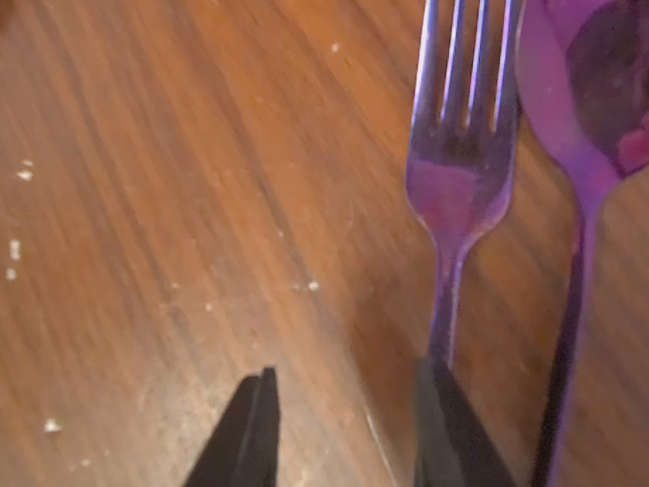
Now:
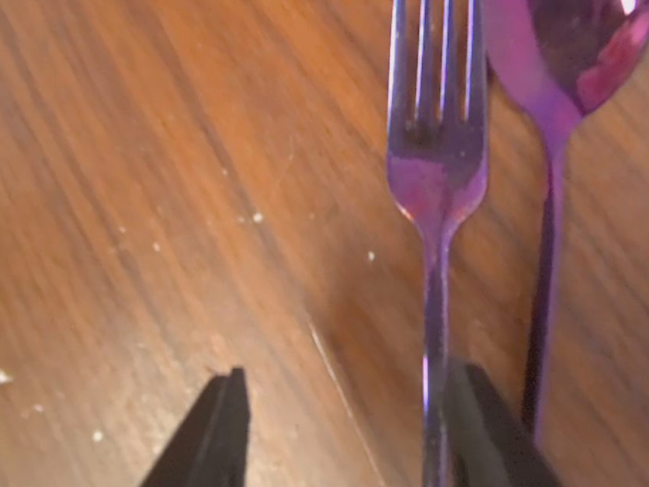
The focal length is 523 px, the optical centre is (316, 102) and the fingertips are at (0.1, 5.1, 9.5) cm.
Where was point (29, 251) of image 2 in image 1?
[83, 299]
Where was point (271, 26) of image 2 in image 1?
[334, 82]
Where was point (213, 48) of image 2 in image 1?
[274, 103]
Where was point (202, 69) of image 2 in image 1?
[262, 124]
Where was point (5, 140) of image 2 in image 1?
[65, 184]
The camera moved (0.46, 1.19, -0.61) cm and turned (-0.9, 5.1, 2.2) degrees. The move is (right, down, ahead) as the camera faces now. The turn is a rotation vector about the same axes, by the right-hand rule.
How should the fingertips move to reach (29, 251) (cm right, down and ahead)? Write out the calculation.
Match in image 1: (83, 299)
Lens distortion: small
With the camera's turn undone = (83, 299) rotated by (0.9, -5.1, -2.2) degrees = (34, 308)
Parallax in y = 308 - 251 = 57 px
Pixels from centre = 308 - 102 = 206 px
Depth = (focal length · move down - pixels from centre · move ahead) / parallax = (523 · 1.19 - 206 · (-0.61)) / 57 = (622.37 - (-125.66)) / 57 = 748.03 / 57 = 13.1 cm
Right of the camera ≈ -7.2 cm
Down from the camera ≈ 3.5 cm
From the fingertips = (right, down, depth) - fingertips = (-7.2, 3.5, 13.1) - (0.1, 5.1, 9.5) = (-7.3, -1.6, 3.6) cm
Between the fingers? no
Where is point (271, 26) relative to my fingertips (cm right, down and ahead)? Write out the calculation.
Match in image 1: (334, 82)
Lens distortion: small
With the camera's turn undone = (334, 82) rotated by (0.9, -5.1, -2.2) degrees = (286, 74)
Parallax in y = 74 - 26 = 48 px
Pixels from centre = 74 - 102 = -28 px
Depth = (focal length · move down - pixels from centre · move ahead) / parallax = (523 · 1.19 - (-28) · (-0.61)) / 48 = (622.37 - 17.08) / 48 = 605.29 / 48 = 12.6 cm
Right of the camera = (x - centre x) · depth / focal length = (271 - 316) · 12.6 / 523 = -1.1 cm
Down from the camera = (y - centre y) · depth / focal length = (26 - 102) · 12.6 / 523 = -1.8 cm
From the fingertips = (right, down, depth) - fingertips = (-1.1, -1.8, 12.6) - (0.1, 5.1, 9.5) = (-1.2, -6.9, 3.1) cm
Between the fingers? no
